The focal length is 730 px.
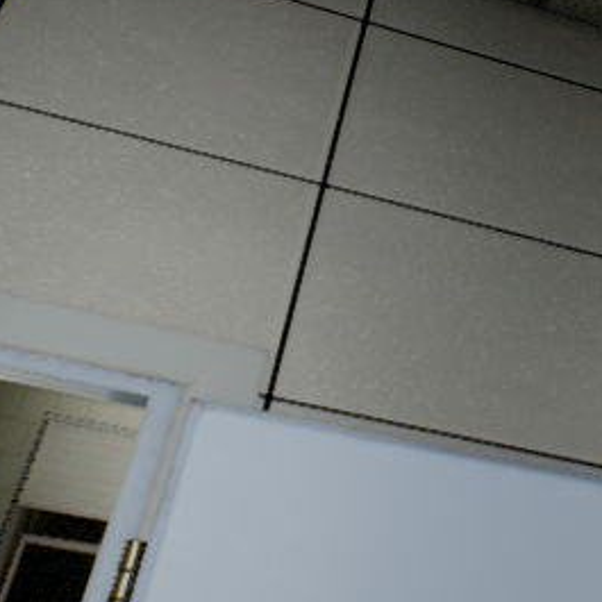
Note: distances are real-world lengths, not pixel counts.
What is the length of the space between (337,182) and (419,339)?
41 centimetres

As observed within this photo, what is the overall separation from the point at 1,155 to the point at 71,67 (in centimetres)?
26

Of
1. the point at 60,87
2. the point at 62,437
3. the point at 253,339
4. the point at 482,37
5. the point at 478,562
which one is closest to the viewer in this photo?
the point at 478,562

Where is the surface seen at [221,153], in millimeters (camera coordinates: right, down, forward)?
(-171, -343, 1679)

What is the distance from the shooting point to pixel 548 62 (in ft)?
6.02

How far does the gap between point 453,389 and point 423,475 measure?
25 cm

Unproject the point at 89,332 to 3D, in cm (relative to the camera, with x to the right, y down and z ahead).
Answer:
(-39, 5, 153)

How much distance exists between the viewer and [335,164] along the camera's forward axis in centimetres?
170

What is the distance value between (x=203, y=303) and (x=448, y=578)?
2.33 feet

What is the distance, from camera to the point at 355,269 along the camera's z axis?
5.35ft

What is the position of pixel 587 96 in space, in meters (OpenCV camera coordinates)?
(0.78, -0.55, 1.81)

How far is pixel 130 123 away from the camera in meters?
1.68

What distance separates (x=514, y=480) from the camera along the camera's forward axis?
1383 millimetres

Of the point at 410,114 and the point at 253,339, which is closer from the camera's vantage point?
the point at 253,339

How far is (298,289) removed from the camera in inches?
63.3

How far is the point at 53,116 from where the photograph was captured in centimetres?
167

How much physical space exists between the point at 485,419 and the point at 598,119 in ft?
2.83

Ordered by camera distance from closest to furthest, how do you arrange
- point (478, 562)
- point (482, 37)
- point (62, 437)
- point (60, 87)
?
point (478, 562)
point (60, 87)
point (482, 37)
point (62, 437)

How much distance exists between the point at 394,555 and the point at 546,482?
12.3 inches

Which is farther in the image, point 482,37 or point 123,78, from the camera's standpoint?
point 482,37

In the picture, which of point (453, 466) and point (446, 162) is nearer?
point (453, 466)

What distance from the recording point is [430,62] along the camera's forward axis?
5.90 ft

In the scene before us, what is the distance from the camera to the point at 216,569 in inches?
53.3
